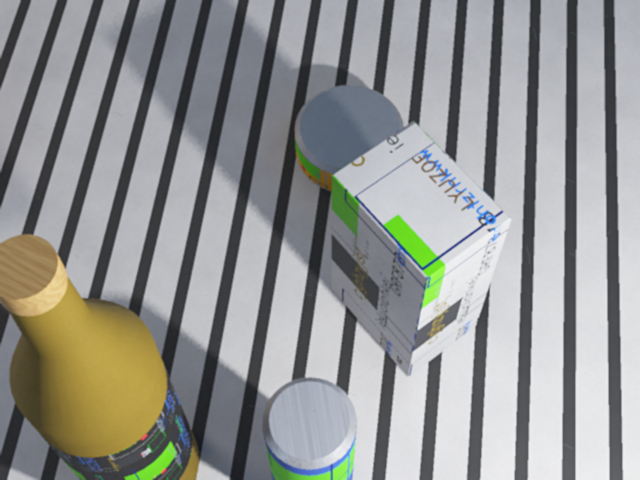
The vector from the box seen at [413, 246] to the bottle seen at [90, 375] has a length of 8 inches.
The actual distance between point [176, 436] and the can seen at [310, 431] is close to 3 inches.
The box seen at [413, 246] is more remote from the camera than the bottle seen at [90, 375] by 4 inches.
Point [378, 158] has a depth from the camera of 23 inches.
Ranking the can seen at [310, 431] and point [345, 265] by depth, the farther comes out as point [345, 265].
Point [325, 444] and point [112, 87] sit about 16 inches from each other.
